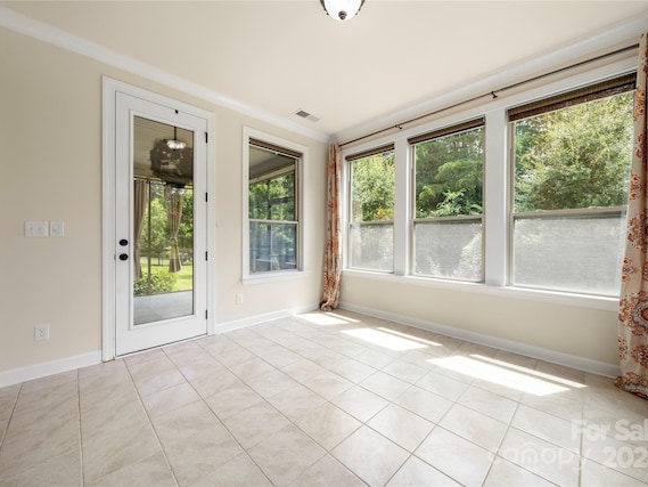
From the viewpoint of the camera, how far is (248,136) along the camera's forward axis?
3580mm

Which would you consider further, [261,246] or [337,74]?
[261,246]

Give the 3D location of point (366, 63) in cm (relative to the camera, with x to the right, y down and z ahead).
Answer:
(40, -171, 266)

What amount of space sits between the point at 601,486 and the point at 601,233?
1.97 metres

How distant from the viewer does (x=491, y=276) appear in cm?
295

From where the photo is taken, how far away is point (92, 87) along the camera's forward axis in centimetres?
247

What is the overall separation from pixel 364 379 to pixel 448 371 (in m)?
0.75

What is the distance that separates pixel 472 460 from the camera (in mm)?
1447

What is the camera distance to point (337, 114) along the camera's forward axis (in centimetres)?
378

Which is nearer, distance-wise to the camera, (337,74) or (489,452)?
(489,452)

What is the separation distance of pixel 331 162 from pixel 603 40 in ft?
10.0

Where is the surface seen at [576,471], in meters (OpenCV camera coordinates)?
(1.24, 1.12, 1.37)

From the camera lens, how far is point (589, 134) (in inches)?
97.0

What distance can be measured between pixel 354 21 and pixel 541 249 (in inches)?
103

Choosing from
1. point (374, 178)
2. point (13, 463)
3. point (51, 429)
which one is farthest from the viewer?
point (374, 178)

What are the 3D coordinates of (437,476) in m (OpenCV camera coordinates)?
(0.55, 1.12, 1.35)

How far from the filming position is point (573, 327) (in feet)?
8.08

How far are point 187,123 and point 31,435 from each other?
2.80m

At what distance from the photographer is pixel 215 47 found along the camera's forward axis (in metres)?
2.44

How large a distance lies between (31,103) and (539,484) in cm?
408

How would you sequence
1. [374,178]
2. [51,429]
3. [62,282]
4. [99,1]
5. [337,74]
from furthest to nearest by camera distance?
[374,178] > [337,74] > [62,282] > [99,1] > [51,429]

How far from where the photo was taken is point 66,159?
7.72 ft

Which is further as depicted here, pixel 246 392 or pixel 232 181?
pixel 232 181
